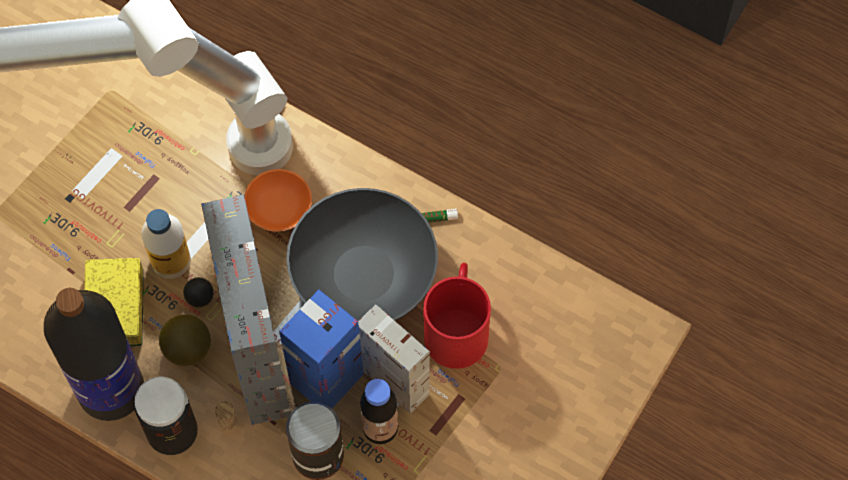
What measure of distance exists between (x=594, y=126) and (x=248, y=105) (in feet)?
4.208

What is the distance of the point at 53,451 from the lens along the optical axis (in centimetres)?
331.9

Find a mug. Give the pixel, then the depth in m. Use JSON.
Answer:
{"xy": [457, 321], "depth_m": 2.495}

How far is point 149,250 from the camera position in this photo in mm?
2451

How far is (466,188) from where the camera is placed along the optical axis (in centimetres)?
351.9

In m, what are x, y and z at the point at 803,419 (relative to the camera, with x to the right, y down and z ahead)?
(0.667, 0.315, 3.338)

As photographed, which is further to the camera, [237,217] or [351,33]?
[351,33]

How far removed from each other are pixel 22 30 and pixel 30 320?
1.520 ft

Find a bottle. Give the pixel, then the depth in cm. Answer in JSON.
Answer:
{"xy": [379, 412], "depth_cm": 232.9}

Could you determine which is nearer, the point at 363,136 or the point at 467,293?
the point at 467,293

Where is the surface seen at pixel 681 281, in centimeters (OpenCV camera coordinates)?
(46.7, 7.5, 344.4)

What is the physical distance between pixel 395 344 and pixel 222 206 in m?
0.269

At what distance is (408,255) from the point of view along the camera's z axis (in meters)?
2.523

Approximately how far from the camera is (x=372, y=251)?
8.318 ft

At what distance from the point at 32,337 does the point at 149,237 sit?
0.217 meters

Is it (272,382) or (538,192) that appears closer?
(272,382)

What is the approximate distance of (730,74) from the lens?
3.613m

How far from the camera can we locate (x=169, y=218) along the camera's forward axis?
95.06 inches

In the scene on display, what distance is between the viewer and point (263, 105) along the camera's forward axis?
2.421 m
